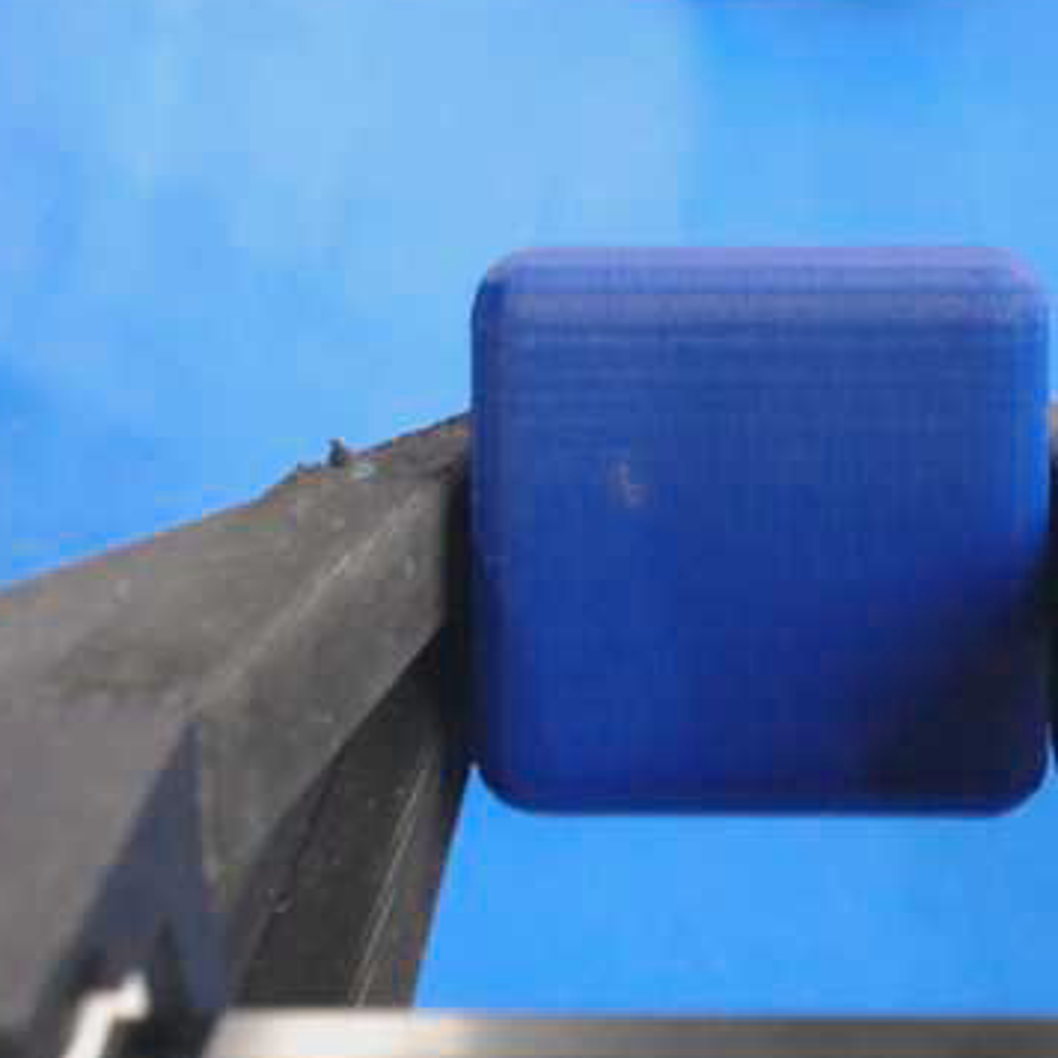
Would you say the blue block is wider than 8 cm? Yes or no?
No.
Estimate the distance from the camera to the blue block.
13.8 cm.
